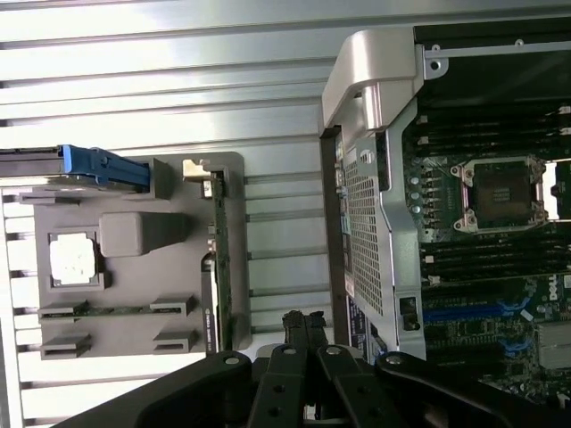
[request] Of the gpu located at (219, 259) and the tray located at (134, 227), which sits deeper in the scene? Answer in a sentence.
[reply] Comparing how far the gpu located at (219, 259) and the tray located at (134, 227) are from the camera, the farther is the gpu.
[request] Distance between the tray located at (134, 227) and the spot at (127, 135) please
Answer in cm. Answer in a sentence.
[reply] The tray located at (134, 227) and the spot at (127, 135) are 18.6 centimetres apart.
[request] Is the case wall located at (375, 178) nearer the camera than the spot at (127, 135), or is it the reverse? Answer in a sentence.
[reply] Of the case wall located at (375, 178) and the spot at (127, 135), the shallower in depth is the case wall located at (375, 178).
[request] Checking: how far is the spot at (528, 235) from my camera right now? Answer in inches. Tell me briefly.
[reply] The spot at (528, 235) is at a depth of 14.0 inches.
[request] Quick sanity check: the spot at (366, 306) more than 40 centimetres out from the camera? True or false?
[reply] false
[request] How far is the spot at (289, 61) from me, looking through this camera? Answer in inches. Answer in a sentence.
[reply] The distance between the lens and the spot at (289, 61) is 14.5 inches.
